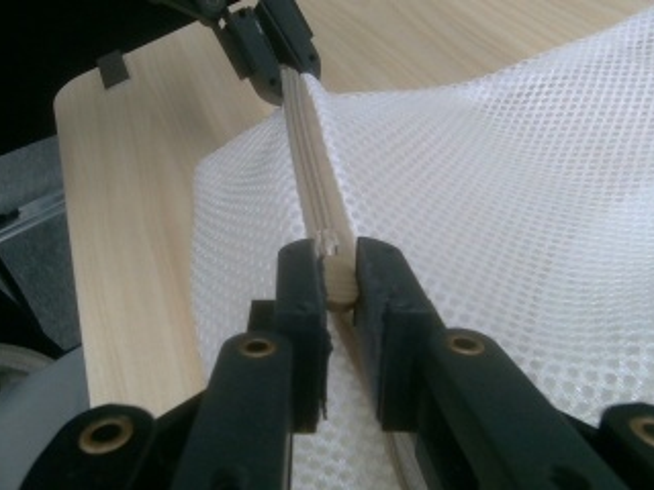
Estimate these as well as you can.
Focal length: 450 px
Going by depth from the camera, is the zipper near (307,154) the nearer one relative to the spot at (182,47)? Yes.
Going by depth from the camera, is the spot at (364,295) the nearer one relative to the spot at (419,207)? Yes.
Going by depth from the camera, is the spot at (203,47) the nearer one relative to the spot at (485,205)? No.
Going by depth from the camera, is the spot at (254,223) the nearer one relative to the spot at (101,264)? Yes.
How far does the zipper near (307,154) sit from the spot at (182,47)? 23.4 cm.
